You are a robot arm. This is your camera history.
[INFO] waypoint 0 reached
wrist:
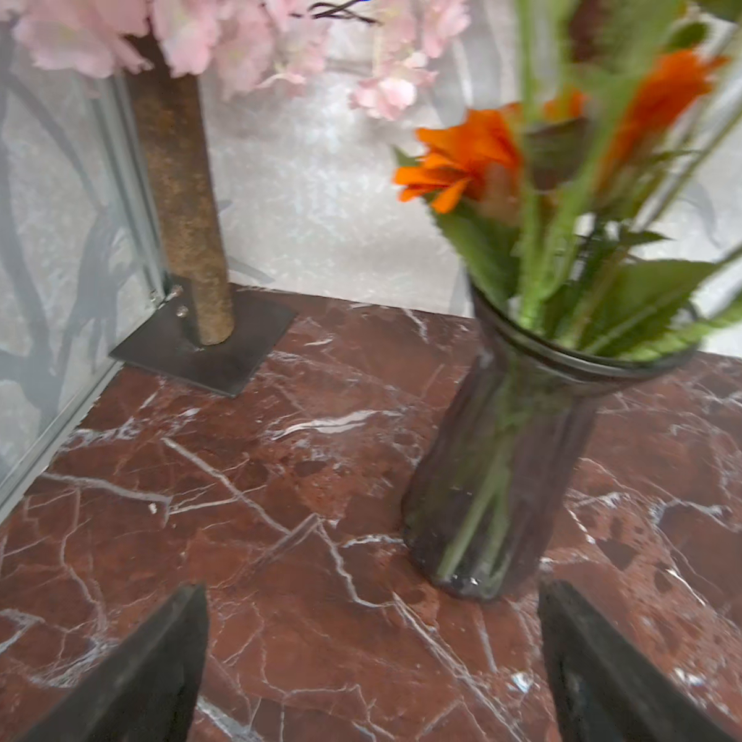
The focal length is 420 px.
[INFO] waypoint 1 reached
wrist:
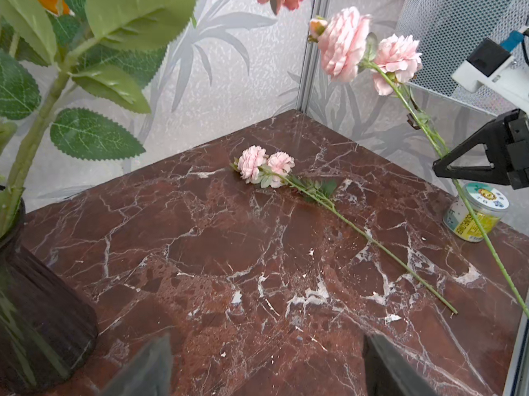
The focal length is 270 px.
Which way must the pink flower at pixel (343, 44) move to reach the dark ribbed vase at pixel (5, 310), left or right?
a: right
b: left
b: left

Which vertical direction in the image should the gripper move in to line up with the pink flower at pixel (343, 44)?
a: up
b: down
a: up

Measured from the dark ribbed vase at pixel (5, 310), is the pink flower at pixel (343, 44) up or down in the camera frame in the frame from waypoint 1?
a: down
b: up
b: up

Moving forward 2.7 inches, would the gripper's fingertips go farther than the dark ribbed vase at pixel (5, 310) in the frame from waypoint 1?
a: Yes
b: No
b: No

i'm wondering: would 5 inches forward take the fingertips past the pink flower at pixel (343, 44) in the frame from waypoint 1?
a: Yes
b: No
b: No

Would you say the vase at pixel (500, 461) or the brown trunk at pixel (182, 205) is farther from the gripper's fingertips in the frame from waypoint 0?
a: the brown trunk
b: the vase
a: the brown trunk

